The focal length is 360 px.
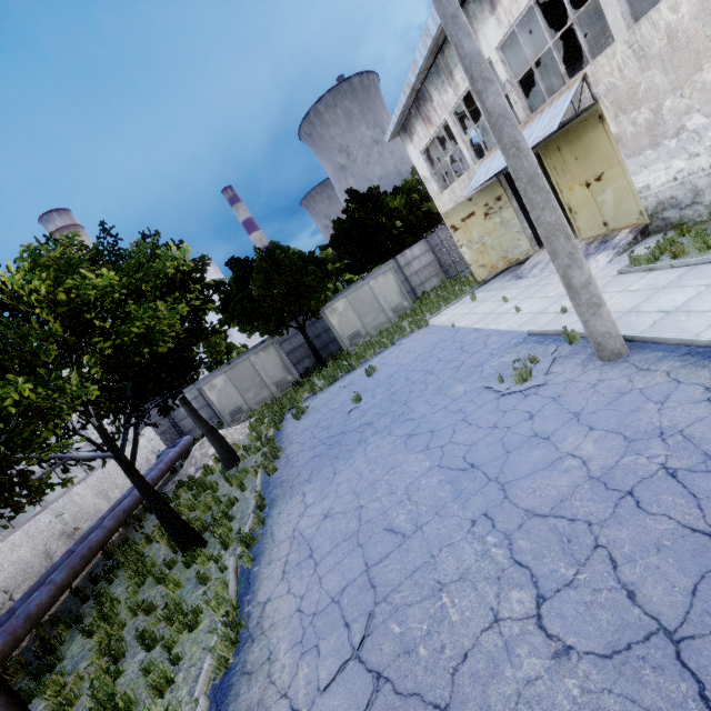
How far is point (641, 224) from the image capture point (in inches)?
452

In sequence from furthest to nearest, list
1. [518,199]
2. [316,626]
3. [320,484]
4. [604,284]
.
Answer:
[518,199]
[604,284]
[320,484]
[316,626]

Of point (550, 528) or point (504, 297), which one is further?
point (504, 297)

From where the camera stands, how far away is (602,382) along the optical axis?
618cm

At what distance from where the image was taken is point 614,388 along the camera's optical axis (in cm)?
588

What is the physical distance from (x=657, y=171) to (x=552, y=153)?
145 inches

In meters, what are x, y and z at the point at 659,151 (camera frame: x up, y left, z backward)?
(5.67, -8.45, -9.89)

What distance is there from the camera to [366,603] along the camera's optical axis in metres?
4.82

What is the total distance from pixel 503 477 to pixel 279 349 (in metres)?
19.5

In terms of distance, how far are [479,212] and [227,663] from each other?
18.0m

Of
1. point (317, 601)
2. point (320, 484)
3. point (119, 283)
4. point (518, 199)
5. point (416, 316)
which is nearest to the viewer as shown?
point (317, 601)

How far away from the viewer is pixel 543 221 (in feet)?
20.1

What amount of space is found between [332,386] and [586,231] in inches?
488

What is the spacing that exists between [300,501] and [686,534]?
23.1 feet

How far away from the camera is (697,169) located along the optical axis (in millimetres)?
9352

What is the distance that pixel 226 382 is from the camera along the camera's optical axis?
22.4 metres

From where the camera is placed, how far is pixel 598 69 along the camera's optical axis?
10.1 meters

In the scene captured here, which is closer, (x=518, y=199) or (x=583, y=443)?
(x=583, y=443)

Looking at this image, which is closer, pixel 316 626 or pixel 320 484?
pixel 316 626

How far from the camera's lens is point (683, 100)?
880 cm

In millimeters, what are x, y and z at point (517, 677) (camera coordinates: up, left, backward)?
(-2882, -1448, -3186)

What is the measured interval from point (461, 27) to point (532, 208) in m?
2.99

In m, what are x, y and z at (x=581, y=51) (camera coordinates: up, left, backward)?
(19.10, -14.21, -22.34)
